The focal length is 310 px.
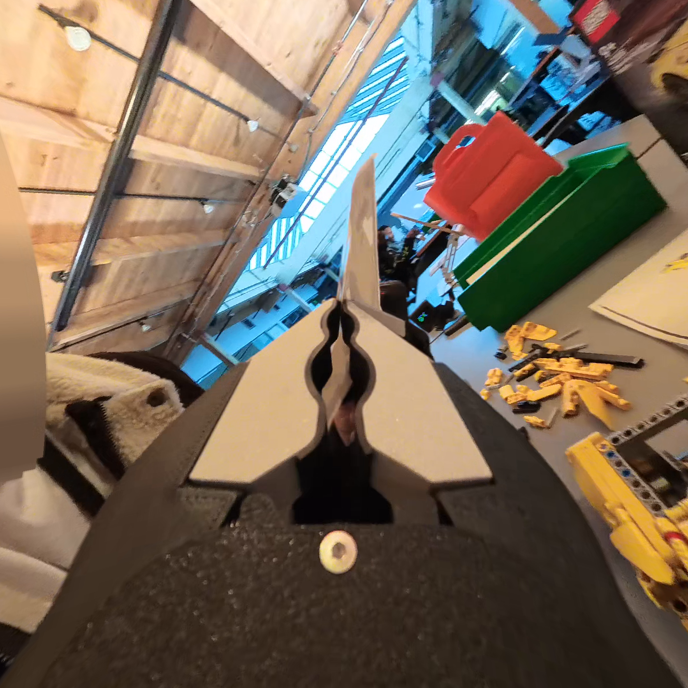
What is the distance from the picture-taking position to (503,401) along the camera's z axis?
1.325ft

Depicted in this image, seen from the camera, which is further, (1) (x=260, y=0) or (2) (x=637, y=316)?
(1) (x=260, y=0)

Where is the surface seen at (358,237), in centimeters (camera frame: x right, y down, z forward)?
(0.7, -5.6, 16.1)

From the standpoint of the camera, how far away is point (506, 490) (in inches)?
2.48

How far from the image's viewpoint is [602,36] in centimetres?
34.4

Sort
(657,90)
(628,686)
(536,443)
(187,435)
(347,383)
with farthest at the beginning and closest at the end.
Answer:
(657,90), (536,443), (347,383), (187,435), (628,686)

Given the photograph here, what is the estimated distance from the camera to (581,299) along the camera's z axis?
0.421 metres

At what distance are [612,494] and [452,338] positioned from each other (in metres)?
0.549

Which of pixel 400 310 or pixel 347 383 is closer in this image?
pixel 347 383

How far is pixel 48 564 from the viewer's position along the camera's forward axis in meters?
0.212

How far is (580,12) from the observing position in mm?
343

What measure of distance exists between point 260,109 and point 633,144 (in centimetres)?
459.6

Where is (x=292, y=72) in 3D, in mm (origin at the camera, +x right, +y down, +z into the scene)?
(-674, -3527, 3977)

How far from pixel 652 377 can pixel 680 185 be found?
347 millimetres

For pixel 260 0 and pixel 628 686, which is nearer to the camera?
pixel 628 686

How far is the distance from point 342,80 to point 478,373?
5.439 metres

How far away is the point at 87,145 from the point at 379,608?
3.351 m

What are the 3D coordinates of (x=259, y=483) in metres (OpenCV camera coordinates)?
(-0.017, 0.028, 0.064)

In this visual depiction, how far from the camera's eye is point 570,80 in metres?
3.049

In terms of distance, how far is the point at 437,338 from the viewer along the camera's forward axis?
2.599 feet

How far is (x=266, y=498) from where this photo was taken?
6.2 cm

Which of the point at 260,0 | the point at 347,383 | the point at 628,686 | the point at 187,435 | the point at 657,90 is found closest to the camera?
the point at 628,686

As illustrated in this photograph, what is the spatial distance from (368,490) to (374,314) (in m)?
0.230
